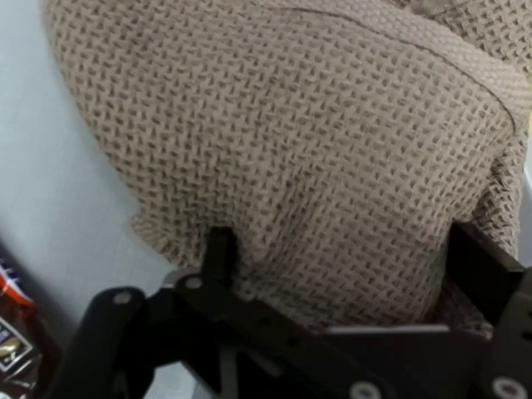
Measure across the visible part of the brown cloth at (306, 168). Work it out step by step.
Actual size: about 15.2 cm
Endpoints: (114, 168), (522, 168)
Apparent size = 522 - 114 = 408 px
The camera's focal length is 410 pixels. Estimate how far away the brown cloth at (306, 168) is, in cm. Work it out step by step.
Depth = focal length * actual size / apparent size = 410 * 15.2 / 408 = 15.3 cm
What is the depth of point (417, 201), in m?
0.142
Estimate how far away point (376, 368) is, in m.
0.086
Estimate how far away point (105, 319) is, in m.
0.100
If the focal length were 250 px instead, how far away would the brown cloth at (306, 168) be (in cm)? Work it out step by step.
Depth = focal length * actual size / apparent size = 250 * 15.2 / 408 = 9.3 cm
